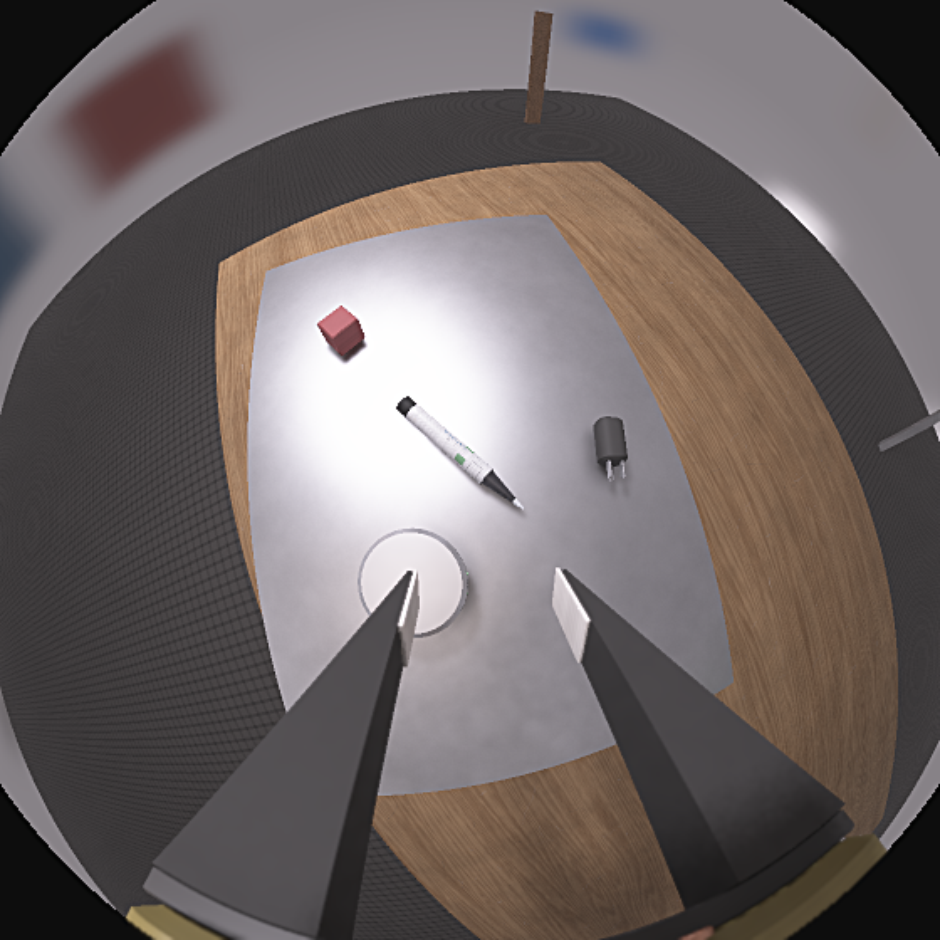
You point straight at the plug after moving 4.7 inches right and 1.6 inches up.
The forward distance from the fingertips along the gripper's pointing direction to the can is 4.4 inches.
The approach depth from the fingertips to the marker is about 6.9 inches.
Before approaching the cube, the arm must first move 5.2 inches left and 6.1 inches up.
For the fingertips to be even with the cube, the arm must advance 8.6 inches.
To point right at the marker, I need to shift 0.7 inches left and 1.5 inches up.
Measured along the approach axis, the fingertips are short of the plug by 6.4 inches.
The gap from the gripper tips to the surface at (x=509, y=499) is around 6.4 inches.
